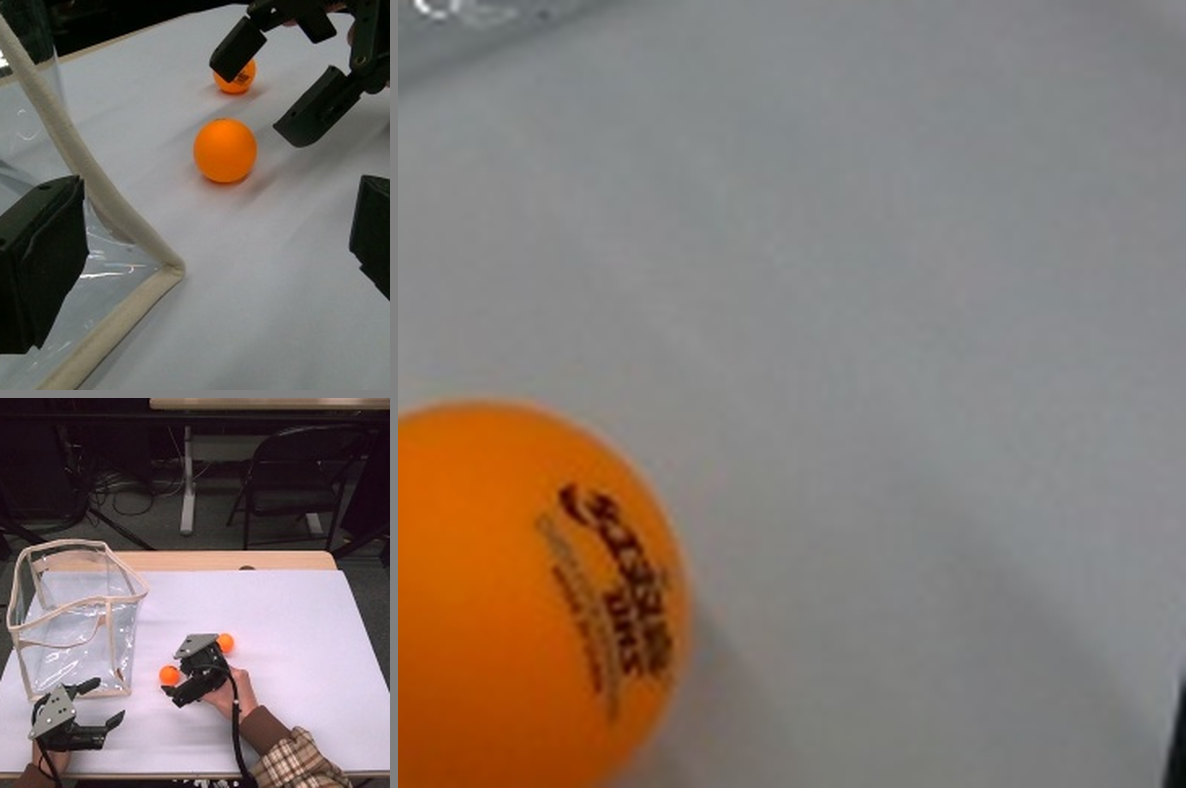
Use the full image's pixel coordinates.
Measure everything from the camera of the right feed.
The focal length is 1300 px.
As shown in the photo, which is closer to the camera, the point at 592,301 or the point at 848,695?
the point at 848,695

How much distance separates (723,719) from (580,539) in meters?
0.043

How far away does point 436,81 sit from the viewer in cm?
18.7

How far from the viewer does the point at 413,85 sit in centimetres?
18.6

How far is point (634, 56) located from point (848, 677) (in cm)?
10.0

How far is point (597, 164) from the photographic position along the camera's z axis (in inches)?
7.29

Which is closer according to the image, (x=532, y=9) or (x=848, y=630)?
(x=848, y=630)

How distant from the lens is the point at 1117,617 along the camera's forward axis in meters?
0.163

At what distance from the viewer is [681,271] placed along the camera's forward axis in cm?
17.8

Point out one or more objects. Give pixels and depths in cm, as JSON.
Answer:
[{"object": "orange ball", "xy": [479, 617], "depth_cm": 10.4}]

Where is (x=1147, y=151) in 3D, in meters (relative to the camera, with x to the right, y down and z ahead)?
(0.049, -0.035, 0.211)

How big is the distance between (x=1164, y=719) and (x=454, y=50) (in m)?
0.131

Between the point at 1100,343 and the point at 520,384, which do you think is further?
the point at 1100,343

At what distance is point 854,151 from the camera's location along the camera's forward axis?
197mm

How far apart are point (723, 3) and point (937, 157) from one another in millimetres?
42

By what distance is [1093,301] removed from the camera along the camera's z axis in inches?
7.54

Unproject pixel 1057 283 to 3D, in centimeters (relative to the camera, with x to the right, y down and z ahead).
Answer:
(3.4, -1.4, 19.2)

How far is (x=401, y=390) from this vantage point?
0.156 meters
